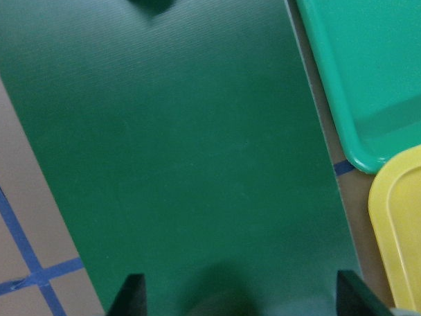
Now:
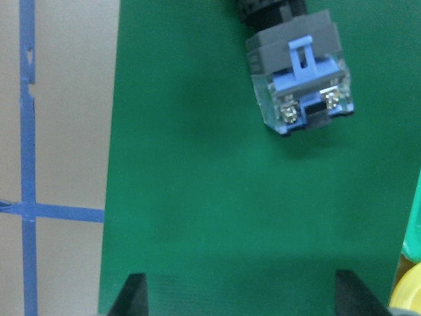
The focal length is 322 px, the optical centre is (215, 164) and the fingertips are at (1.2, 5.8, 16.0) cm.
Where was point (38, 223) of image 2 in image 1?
[52, 284]
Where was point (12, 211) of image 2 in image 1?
[27, 283]
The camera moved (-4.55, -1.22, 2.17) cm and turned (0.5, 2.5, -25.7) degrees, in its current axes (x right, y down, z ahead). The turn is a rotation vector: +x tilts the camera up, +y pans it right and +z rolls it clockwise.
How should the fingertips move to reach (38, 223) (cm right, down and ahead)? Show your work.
Same point in image 1: (52, 284)
Lens distortion: small
Without the rotation = (52, 284) rotated by (-0.5, -2.5, 25.7) degrees = (-4, 202)
Disparity in x = -4 - 38 = -42 px
Pixels from centre = -4 - 215 = -219 px
Depth = (focal length * move right - pixels from centre * move ahead) / disparity = (322 * (-4.55) - (-219) * 2.17) / (-42) = (-1465.1 - (-475.23)) / (-42) = -989.87 / (-42) = 23.6 cm
Right of the camera = (x - centre x) * depth / focal length = (38 - 215) * 23.6 / 322 = -13.0 cm
Down from the camera = (y - centre y) * depth / focal length = (223 - 164) * 23.6 / 322 = 4.3 cm
From the fingertips = (right, down, depth) - fingertips = (-13.0, 4.3, 23.6) - (1.2, 5.8, 16.0) = (-14.2, -1.5, 7.6) cm
Between the fingers? no
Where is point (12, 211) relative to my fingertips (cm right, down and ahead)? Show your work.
Same point in image 1: (27, 283)
Lens distortion: small
Without the rotation = (27, 283) rotated by (-0.5, -2.5, 25.7) degrees = (-28, 190)
Disparity in x = -28 - 12 = -40 px
Pixels from centre = -28 - 215 = -243 px
Depth = (focal length * move right - pixels from centre * move ahead) / disparity = (322 * (-4.55) - (-243) * 2.17) / (-40) = (-1465.1 - (-527.31)) / (-40) = -937.79 / (-40) = 23.4 cm
Right of the camera = (x - centre x) * depth / focal length = (12 - 215) * 23.4 / 322 = -14.8 cm
Down from the camera = (y - centre y) * depth / focal length = (211 - 164) * 23.4 / 322 = 3.4 cm
From the fingertips = (right, down, depth) - fingertips = (-14.8, 3.4, 23.4) - (1.2, 5.8, 16.0) = (-16.0, -2.4, 7.4) cm
Between the fingers? no
